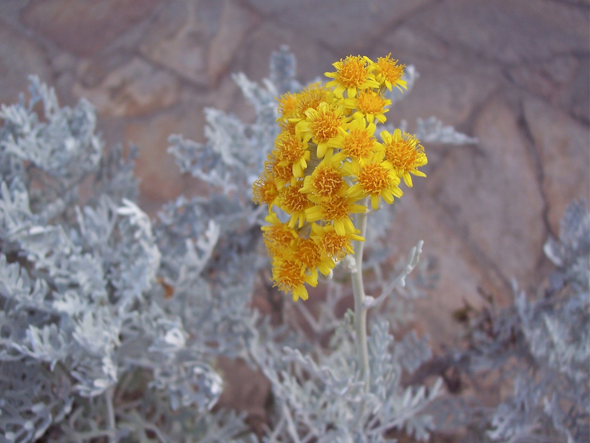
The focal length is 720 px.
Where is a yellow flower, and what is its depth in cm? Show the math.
Location: (404, 154)
Edge pixels: (386, 130), (417, 176)
Span in the image = √((417 - 386)² + (176 - 130)²) = 55 px
Actual span ≈ 1.4 cm
Distance = focal length · actual span / span in the image = 720 · 1.4 / 55 = 18.3 cm
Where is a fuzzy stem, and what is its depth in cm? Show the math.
Location: (360, 303)
Edge pixels: (358, 214), (366, 390)
Span in the image = √((366 - 358)² + (390 - 214)²) = 176 px
Actual span ≈ 4.8 cm
Distance = focal length · actual span / span in the image = 720 · 4.8 / 176 = 19.6 cm
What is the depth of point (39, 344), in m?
0.219
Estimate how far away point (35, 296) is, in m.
0.234
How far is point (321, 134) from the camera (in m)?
0.173
